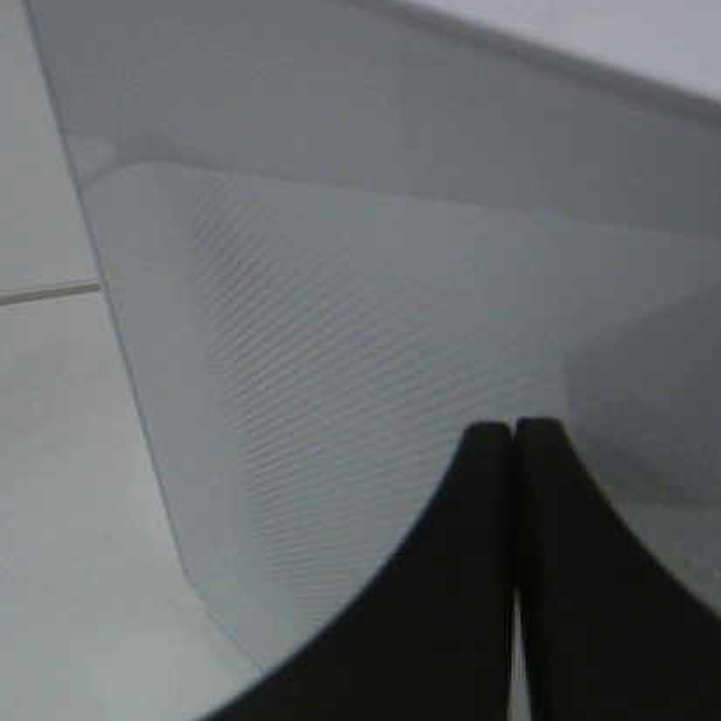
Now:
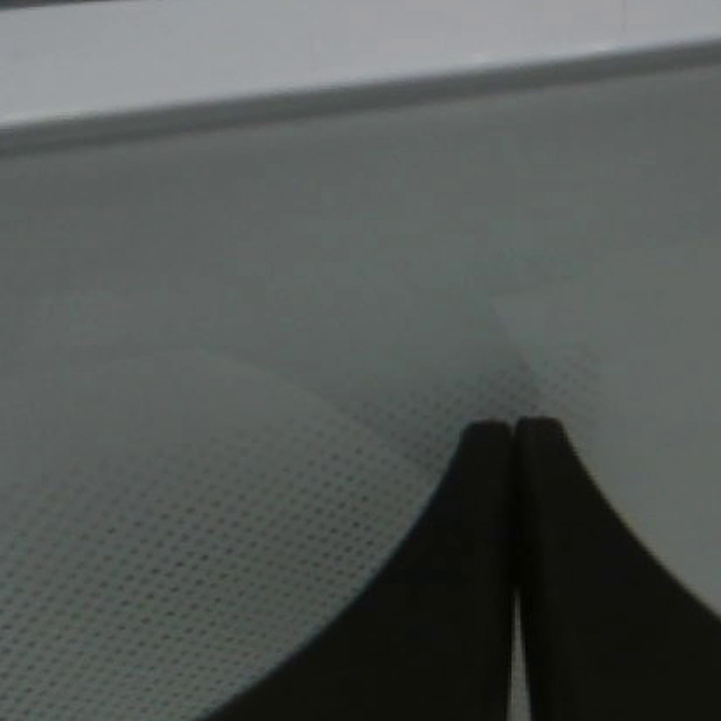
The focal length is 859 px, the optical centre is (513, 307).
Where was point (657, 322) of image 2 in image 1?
out of view
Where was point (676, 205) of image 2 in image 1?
out of view
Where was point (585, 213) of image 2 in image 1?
out of view
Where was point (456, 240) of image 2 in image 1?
out of view
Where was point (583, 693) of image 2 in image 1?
on the gripper
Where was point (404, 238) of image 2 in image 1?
out of view
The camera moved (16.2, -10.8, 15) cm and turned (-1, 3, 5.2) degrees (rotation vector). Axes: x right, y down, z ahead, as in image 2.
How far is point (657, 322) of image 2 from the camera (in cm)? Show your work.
Same point in image 1: out of view, so can't triangulate
Depth by eye: about 13.3 cm
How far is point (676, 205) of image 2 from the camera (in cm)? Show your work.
Same point in image 1: out of view, so can't triangulate
Depth by eye: about 12.3 cm
